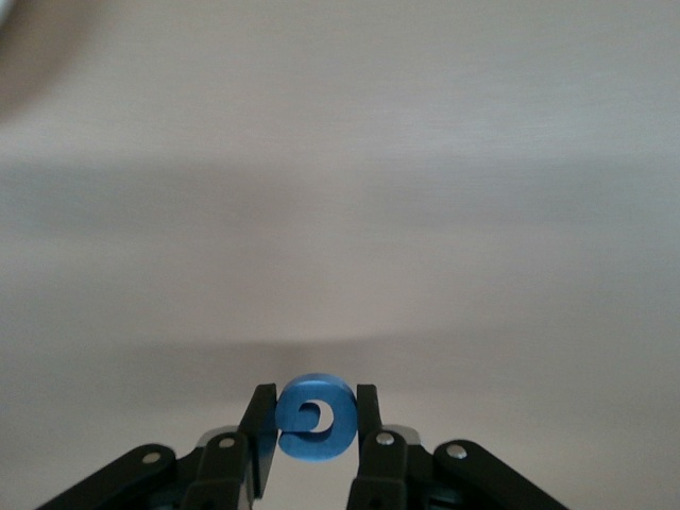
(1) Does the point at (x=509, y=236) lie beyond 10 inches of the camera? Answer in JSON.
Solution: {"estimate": false}
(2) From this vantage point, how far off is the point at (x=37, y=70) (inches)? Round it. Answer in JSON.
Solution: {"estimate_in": 6}
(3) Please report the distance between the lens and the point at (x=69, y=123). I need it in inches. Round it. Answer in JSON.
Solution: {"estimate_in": 7}
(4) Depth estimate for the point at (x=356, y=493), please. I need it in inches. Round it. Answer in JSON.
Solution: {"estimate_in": 3}
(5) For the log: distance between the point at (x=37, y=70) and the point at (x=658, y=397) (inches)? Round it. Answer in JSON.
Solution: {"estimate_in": 13}
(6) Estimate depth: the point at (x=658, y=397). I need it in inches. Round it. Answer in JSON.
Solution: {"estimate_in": 9}
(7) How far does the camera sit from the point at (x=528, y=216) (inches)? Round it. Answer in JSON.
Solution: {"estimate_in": 8}
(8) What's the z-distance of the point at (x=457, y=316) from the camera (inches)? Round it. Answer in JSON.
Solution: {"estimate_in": 8}
